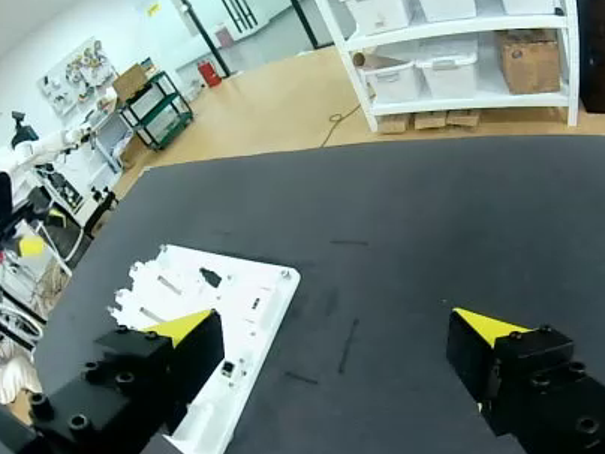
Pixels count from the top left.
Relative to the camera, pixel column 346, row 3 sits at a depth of 114 cm.
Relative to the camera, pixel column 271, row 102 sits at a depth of 248 cm.
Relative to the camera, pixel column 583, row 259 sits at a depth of 21 cm.
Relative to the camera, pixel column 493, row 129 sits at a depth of 123 cm.
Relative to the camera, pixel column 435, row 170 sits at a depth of 37 cm.
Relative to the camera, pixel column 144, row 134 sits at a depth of 297 cm.
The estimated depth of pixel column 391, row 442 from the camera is 21 cm.
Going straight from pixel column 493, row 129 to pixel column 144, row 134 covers 315 cm.
